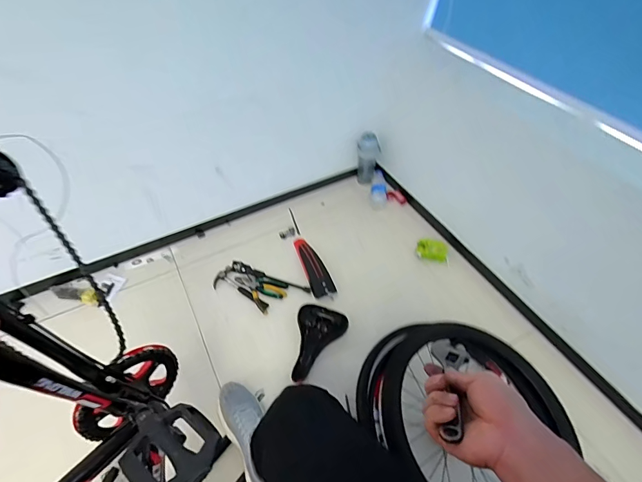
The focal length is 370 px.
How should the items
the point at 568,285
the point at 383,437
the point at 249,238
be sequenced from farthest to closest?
the point at 249,238
the point at 568,285
the point at 383,437

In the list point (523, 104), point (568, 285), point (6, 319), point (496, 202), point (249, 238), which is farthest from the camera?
point (249, 238)

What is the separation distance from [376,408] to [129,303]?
876 mm

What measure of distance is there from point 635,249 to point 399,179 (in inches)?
31.94

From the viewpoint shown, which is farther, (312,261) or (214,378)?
(312,261)

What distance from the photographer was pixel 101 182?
117.4 centimetres

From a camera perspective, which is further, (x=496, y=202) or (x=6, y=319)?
(x=496, y=202)

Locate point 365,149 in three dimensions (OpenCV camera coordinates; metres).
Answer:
(0.176, -0.364, 1.494)

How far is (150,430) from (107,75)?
1.084m

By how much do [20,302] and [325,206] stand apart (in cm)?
111.5

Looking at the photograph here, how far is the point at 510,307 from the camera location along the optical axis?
4.071 ft

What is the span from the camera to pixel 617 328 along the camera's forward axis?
971mm

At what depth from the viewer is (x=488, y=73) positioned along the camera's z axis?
99.9 cm

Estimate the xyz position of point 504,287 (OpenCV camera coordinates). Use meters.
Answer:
(0.612, 0.154, 1.248)

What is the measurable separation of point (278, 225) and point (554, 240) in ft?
3.055

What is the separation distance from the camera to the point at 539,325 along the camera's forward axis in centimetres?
117.7

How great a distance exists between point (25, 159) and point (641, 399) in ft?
5.802

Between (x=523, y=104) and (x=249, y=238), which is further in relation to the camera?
(x=249, y=238)

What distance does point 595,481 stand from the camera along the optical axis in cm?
32.5

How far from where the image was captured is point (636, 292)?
89.1 centimetres

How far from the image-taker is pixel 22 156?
3.374 ft

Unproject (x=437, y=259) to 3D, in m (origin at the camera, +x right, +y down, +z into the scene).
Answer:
(0.426, 0.067, 1.363)

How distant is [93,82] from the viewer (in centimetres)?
112.5
